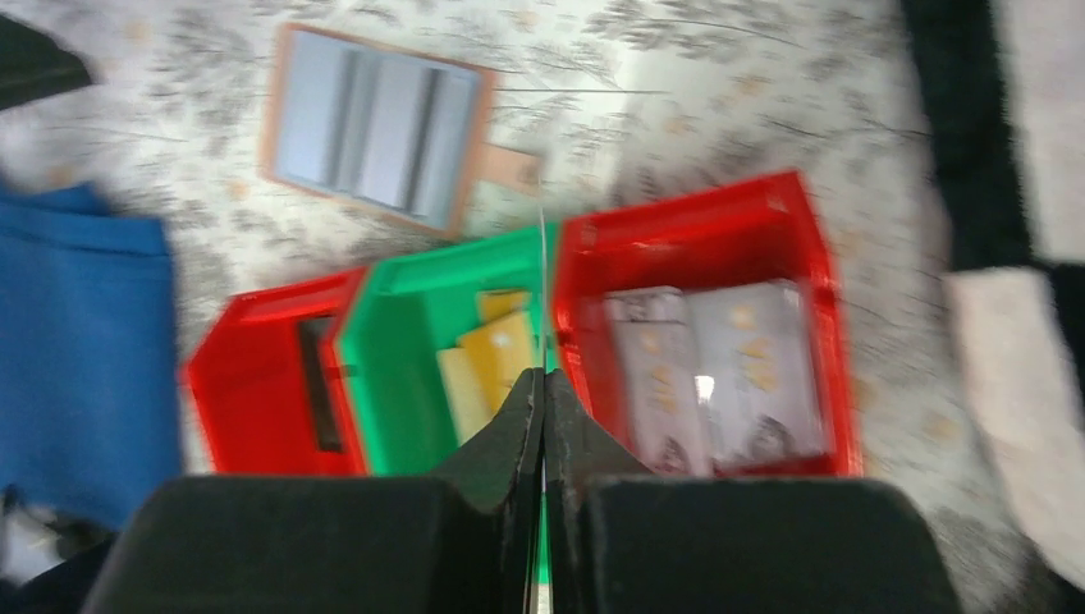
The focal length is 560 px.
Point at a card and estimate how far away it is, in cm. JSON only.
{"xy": [755, 371], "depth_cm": 28.0}
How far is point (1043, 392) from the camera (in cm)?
20.0
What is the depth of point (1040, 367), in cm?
19.7
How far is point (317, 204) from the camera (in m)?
0.381
